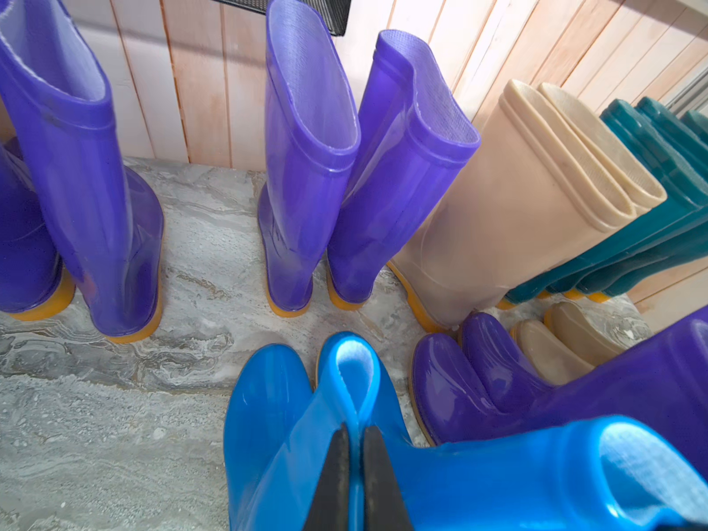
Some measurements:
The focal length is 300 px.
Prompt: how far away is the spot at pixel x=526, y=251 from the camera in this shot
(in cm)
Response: Close to 27.2 centimeters.

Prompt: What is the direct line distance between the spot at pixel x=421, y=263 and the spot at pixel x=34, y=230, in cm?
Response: Somewhere around 40.8 centimeters.

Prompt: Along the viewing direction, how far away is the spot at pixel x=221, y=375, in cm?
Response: It's roughly 32.8 centimeters from the lens.

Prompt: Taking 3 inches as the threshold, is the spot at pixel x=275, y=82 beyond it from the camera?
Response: yes

